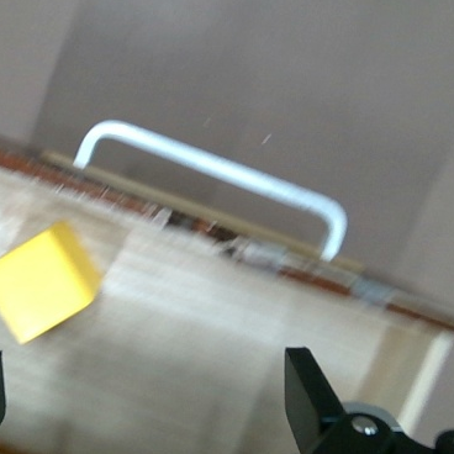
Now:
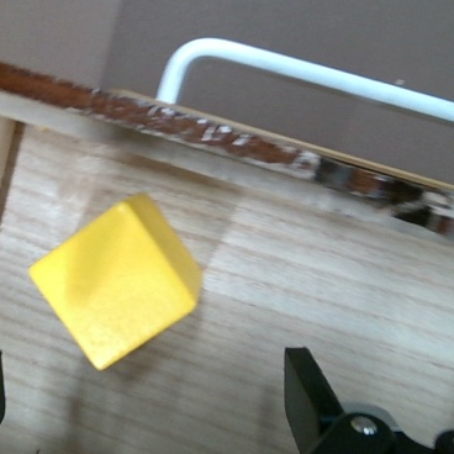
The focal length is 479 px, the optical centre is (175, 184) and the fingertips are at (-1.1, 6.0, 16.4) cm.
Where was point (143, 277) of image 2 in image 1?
[57, 282]
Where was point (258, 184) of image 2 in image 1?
[138, 223]
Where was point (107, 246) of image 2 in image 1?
[34, 259]
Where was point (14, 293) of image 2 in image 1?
out of view
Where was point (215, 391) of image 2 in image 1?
[108, 360]
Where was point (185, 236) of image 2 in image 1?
[91, 252]
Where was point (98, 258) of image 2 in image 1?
[27, 268]
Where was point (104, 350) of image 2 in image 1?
[27, 331]
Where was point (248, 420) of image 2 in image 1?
[130, 382]
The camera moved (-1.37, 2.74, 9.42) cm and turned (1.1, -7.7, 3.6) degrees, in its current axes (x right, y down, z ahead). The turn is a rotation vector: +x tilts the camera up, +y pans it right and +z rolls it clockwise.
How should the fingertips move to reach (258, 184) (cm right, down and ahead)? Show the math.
In image 1: (138, 223)
Lens distortion: small
Without the rotation = (138, 223) rotated by (-1.1, 7.7, -3.6) degrees = (205, 232)
Disparity in x = 205 - 258 = -53 px
Pixels from centre = 205 - 175 = 30 px
Depth = (focal length * move right - pixels from centre * move ahead) / disparity = (479 * (-1.37) - 30 * 9.42) / (-53) = (-656.23 - 282.6) / (-53) = -938.83 / (-53) = 17.7 cm
Right of the camera = (x - centre x) * depth / focal length = (258 - 175) * 17.7 / 479 = 3.1 cm
Down from the camera = (y - centre y) * depth / focal length = (184 - 184) * 17.7 / 479 = 0.0 cm
Offset = (right, down, depth) - fingertips = (3.1, 0.0, 17.7) - (-1.1, 6.0, 16.4) = (4.2, -6.0, 1.3) cm
If I closed now, would that point be between the fingertips? no
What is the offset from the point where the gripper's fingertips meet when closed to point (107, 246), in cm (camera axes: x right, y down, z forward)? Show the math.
In image 1: (34, 259)
Lens distortion: small
Without the rotation = (34, 259) rotated by (-1.1, 7.7, -3.6) degrees = (106, 273)
Disparity in y = 273 - 246 = 27 px
Pixels from centre = 273 - 184 = 89 px
Depth = (focal length * move down - pixels from centre * move ahead) / disparity = (479 * 2.74 - 89 * 9.42) / 27 = (1312.46 - 838.38) / 27 = 474.08 / 27 = 17.6 cm
Right of the camera = (x - centre x) * depth / focal length = (107 - 175) * 17.6 / 479 = -2.5 cm
Down from the camera = (y - centre y) * depth / focal length = (246 - 184) * 17.6 / 479 = 2.3 cm
Offset = (right, down, depth) - fingertips = (-2.5, 2.3, 17.6) - (-1.1, 6.0, 16.4) = (-1.4, -3.7, 1.2) cm
If I closed now, would that point be between the fingertips? no
